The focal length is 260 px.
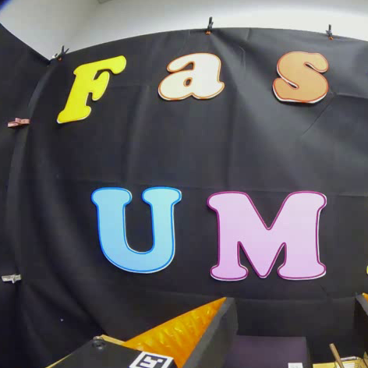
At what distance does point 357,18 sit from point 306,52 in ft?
1.669

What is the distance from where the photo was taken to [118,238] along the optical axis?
2.840ft

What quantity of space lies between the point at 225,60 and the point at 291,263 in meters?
0.862

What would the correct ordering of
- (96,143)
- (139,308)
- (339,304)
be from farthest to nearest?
(96,143) → (139,308) → (339,304)

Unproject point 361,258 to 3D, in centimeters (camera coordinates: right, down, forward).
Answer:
(53.7, 27.8, 62.7)

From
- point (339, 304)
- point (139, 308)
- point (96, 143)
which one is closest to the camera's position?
point (339, 304)

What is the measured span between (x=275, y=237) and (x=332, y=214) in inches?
7.78

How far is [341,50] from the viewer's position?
748 millimetres

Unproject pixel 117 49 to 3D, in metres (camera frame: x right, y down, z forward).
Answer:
(-0.405, -0.706, 1.047)

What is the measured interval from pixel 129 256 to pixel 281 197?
1.833ft

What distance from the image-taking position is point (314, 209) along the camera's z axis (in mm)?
695

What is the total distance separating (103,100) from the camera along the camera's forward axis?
990mm

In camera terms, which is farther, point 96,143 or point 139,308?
point 96,143

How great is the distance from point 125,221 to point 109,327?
1.615ft

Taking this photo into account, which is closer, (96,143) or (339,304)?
(339,304)

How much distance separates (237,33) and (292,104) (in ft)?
1.468

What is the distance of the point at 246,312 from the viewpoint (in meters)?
0.708

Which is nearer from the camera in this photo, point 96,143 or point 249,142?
point 249,142

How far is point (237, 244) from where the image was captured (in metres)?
0.748

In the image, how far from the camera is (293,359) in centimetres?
37.9

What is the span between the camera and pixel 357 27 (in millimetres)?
789

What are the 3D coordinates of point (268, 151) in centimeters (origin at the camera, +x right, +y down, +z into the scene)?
(25.9, -11.8, 76.2)

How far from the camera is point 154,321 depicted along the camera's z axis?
2.596ft
